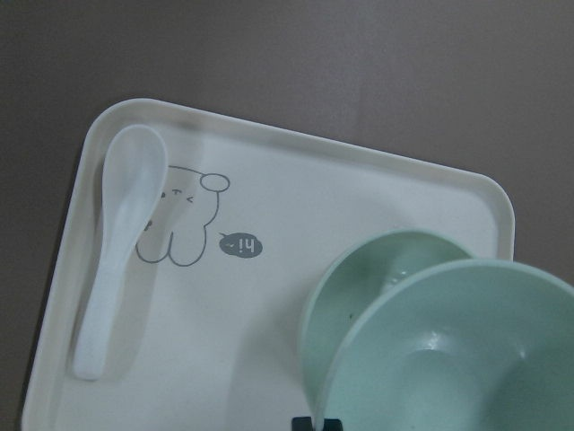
pixel of the held bowl	(x=457, y=360)
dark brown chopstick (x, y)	Dark brown chopstick not found.
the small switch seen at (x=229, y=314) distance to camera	No small switch in view.
